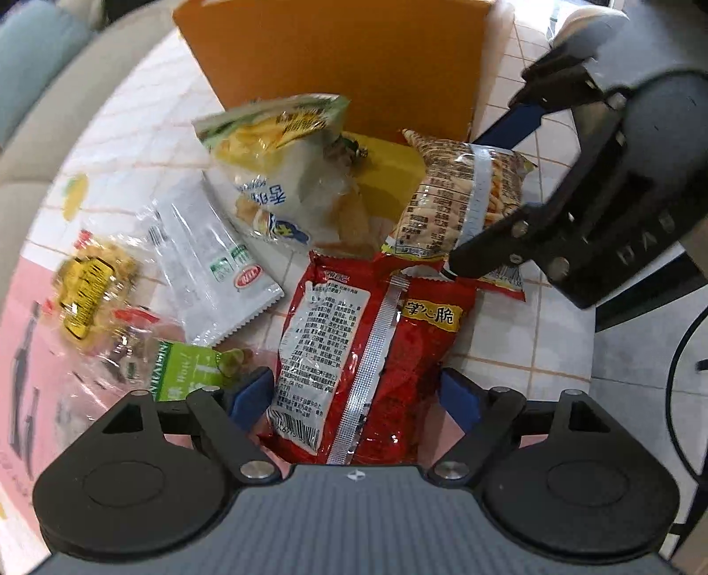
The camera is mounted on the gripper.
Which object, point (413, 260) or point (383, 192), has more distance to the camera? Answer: The farther one is point (383, 192).
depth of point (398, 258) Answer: It's roughly 13.8 centimeters from the lens.
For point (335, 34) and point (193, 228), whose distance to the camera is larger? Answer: My answer is point (193, 228).
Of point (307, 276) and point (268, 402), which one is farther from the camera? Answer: Point (307, 276) is the farther one.
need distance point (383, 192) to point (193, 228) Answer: roughly 12.8 centimeters
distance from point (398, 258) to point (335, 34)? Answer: 13.0 centimeters
